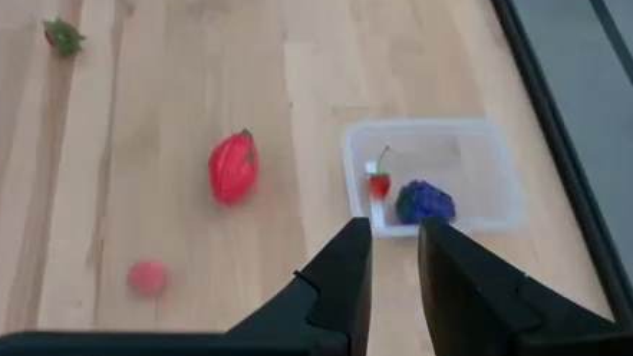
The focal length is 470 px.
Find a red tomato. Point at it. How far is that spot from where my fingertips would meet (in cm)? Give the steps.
Where the fingertips would meet: at (393, 235), depth ≈ 10.9 cm
Red tomato: at (233, 160), depth ≈ 44.2 cm
Forward = object depth - fingertip depth = 44.2 - 10.9 = 33.3 cm
Right of the fingertips ≈ -12.0 cm
Down from the fingertips ≈ -1.5 cm
Distance = √(forward² + right² + down²) = √(33.3² + (-12.0)² + (-1.5)²) = 35.4 cm
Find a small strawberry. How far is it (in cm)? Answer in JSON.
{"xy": [63, 38], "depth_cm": 49.8}
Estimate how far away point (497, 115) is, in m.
0.569
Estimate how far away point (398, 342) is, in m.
0.428
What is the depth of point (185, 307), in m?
0.414
